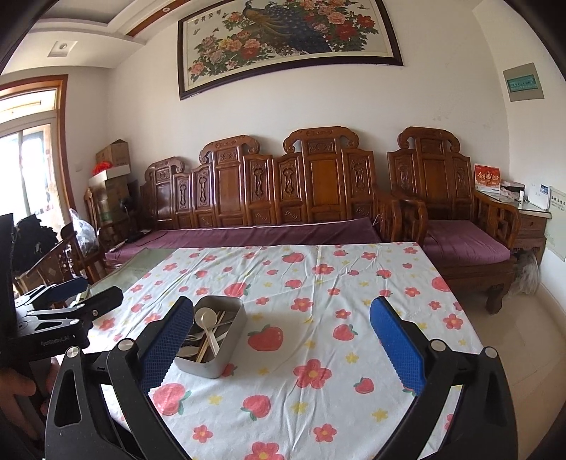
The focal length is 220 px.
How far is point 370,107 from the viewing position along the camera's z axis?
1.220 m

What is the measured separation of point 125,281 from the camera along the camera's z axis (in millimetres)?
740

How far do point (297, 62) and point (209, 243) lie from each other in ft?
4.666

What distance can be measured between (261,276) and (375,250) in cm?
42.2

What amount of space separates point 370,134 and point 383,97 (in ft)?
1.020

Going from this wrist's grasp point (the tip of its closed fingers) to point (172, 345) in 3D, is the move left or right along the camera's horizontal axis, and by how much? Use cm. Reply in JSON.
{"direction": "left", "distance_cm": 5.4}

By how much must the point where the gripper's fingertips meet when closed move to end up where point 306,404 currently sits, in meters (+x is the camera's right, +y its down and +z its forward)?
(0.040, 0.238, 0.154)

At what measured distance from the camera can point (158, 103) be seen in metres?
1.528

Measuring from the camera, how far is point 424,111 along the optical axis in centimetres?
111.3

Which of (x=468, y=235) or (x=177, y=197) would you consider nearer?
(x=468, y=235)

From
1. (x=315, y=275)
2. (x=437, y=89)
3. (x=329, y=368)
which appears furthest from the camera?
(x=437, y=89)

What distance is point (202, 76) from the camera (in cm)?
134.2

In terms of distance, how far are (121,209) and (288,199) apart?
5.173ft

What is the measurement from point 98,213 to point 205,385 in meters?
2.019

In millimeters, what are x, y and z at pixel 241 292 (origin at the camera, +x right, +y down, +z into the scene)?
(-120, 158, 621)

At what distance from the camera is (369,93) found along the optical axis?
118.2 centimetres

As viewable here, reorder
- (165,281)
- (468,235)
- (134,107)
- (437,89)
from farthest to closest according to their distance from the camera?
(134,107)
(437,89)
(468,235)
(165,281)

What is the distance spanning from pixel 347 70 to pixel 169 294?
1.687m

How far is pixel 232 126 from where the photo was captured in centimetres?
149.4

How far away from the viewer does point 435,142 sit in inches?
44.55

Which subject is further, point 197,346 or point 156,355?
point 197,346

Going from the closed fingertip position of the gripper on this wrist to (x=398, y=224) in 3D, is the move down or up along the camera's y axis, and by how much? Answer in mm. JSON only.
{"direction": "up", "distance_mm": 97}

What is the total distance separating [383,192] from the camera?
1.209m

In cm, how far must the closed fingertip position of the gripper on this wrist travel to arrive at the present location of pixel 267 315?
41.9

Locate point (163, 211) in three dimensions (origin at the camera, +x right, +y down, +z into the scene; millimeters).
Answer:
(-1090, -250, 1794)

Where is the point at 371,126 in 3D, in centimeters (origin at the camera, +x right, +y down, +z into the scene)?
(62.2, -77.8, 126.9)

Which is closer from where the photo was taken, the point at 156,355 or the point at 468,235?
the point at 156,355
